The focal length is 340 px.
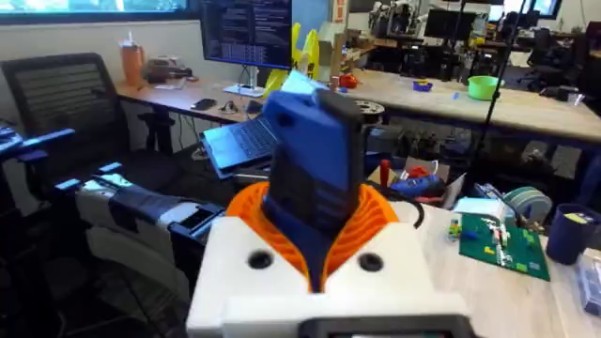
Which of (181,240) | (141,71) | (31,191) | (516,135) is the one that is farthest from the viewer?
(141,71)

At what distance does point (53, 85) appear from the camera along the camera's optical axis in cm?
172.0

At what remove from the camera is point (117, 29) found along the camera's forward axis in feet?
7.248

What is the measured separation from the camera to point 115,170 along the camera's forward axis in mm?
514

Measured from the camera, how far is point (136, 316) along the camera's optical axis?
152.1 cm

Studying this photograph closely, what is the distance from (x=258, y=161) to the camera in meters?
1.050

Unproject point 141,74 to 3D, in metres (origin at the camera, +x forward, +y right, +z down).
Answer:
(2.148, -1.022, -0.559)

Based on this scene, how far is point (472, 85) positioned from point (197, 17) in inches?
85.25

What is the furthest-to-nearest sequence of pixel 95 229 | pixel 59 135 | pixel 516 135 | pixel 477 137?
pixel 477 137 → pixel 516 135 → pixel 59 135 → pixel 95 229

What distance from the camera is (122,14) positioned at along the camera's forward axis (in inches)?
87.73

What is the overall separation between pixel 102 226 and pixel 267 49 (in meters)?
1.619

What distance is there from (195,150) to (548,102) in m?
2.786

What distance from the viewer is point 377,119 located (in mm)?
1694

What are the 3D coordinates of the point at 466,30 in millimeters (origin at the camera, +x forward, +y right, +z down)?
(4609, 2169, -1795)

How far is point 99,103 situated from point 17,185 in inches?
25.73

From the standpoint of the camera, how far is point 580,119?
2.001 meters

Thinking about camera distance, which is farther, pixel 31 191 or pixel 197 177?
pixel 197 177

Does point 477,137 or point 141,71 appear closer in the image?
point 141,71

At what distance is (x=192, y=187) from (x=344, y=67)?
1.497 meters

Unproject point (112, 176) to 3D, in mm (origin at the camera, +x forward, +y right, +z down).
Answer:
(493, -276, 18)

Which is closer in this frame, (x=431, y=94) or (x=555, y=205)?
(x=555, y=205)

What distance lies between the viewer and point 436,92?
2.381 metres

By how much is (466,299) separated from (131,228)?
0.541 meters
